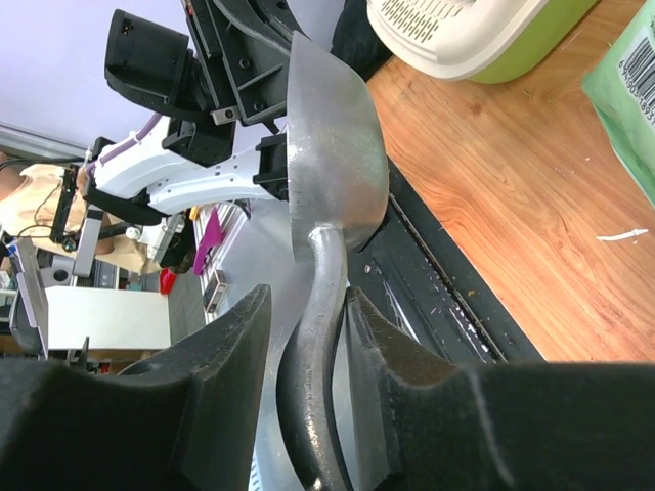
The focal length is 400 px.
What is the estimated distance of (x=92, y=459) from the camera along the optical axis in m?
0.041

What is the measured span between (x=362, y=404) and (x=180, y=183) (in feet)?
1.695

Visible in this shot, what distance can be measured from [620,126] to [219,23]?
0.299 meters

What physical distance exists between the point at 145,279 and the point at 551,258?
5.016 metres

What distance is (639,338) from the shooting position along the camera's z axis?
285 millimetres

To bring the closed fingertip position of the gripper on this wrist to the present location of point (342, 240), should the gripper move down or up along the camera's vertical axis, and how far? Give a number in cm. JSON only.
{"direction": "up", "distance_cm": 2.0}

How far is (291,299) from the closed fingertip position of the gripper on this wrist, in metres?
0.536

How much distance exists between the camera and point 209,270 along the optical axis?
1031 millimetres

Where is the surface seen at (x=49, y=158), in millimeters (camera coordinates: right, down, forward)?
(-497, -154, 712)

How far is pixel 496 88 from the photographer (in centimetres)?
42.8

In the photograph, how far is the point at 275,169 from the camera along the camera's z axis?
1.641ft

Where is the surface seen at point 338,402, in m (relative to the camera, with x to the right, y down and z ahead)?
(0.018, 0.211, 0.524)

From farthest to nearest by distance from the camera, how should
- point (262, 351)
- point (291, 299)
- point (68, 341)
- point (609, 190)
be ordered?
point (68, 341)
point (291, 299)
point (609, 190)
point (262, 351)

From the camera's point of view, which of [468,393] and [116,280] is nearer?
[468,393]

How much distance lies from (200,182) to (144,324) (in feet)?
13.809

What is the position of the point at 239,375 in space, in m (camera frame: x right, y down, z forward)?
(-0.020, 0.031, 0.093)

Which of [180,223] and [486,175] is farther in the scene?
[180,223]

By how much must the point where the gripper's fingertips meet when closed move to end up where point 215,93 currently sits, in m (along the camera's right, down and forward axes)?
(-0.071, -0.125, 0.131)

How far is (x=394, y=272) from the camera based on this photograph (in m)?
0.496

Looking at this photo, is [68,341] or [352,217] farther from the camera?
[68,341]

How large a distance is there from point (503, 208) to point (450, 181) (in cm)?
7.7

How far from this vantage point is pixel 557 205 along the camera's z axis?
35.1 cm

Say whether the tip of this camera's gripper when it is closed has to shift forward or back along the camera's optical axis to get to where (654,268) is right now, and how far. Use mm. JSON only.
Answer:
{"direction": "forward", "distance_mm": 137}

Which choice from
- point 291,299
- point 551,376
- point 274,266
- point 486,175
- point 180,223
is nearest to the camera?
point 551,376

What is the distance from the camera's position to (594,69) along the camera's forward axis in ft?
1.055

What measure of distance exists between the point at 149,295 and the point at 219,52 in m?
4.760

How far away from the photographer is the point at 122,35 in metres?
0.306
